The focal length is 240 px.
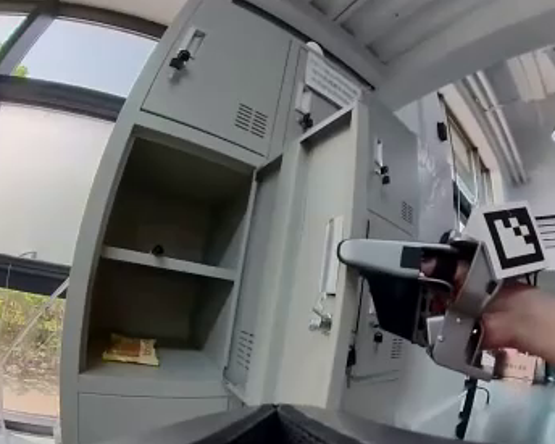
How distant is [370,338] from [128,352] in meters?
0.574

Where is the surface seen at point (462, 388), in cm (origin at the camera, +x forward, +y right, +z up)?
(78.9, 88.4, -71.7)

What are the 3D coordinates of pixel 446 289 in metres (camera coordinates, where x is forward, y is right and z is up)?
(0.187, 0.152, -0.053)

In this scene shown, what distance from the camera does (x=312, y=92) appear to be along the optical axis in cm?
65.0

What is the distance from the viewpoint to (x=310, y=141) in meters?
0.419

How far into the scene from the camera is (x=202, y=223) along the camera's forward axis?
774mm

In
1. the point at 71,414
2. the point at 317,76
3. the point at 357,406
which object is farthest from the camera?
the point at 317,76

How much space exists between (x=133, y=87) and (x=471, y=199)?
486.7 cm

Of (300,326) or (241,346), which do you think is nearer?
(300,326)

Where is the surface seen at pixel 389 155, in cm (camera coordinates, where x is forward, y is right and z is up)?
(79.3, 36.8, 23.3)

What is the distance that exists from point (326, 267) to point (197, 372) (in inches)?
13.02

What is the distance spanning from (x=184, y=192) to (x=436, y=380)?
3.413ft

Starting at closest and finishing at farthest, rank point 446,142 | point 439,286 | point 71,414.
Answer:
point 439,286 < point 71,414 < point 446,142

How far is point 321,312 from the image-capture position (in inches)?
11.11

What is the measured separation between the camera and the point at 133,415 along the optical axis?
10.77 inches

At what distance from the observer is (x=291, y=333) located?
0.312 m

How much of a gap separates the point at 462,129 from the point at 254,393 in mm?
6023

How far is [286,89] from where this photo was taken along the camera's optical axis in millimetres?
601

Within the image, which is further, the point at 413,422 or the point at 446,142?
the point at 446,142

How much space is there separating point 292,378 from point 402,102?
6.774ft

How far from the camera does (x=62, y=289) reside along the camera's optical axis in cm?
57.4

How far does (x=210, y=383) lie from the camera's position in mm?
352

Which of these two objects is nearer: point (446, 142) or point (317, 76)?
point (317, 76)
